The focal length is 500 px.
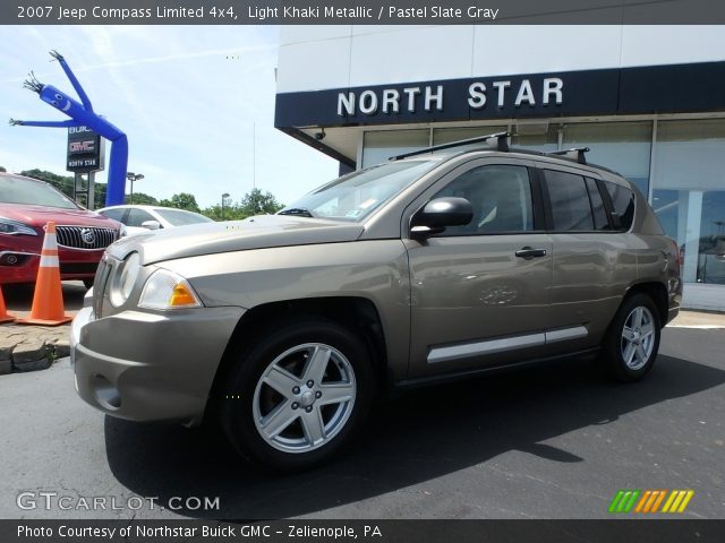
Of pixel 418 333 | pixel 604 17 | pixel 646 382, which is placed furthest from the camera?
pixel 604 17

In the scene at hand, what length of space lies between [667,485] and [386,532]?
4.75 ft

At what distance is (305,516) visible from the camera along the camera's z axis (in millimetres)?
2121

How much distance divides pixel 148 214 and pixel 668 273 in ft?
26.0

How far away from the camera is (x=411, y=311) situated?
8.87ft

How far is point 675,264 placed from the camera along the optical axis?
14.6 ft

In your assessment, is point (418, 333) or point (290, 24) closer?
point (418, 333)

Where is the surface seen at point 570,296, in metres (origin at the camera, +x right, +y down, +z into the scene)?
(1.42, 0.17, 3.44)

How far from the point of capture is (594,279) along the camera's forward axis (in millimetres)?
3596

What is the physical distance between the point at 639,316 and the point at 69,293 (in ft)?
23.3

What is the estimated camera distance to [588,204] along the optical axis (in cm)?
384

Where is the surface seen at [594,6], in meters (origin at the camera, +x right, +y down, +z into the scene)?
(4.12, -4.73, 8.96)

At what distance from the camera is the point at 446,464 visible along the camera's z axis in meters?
2.60

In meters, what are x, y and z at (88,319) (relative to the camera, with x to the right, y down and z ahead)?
(-1.45, 0.26, 2.67)

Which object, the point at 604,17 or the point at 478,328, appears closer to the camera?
the point at 478,328

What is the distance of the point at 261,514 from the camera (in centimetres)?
213

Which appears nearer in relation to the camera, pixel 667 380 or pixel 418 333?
pixel 418 333

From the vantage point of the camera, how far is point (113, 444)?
9.02 ft

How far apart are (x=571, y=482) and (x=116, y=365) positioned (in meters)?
2.19

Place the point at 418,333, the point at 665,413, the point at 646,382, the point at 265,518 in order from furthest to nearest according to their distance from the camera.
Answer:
the point at 646,382 → the point at 665,413 → the point at 418,333 → the point at 265,518

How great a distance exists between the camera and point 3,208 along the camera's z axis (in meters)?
5.74

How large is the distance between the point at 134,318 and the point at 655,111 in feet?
30.9

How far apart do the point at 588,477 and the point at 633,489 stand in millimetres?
199
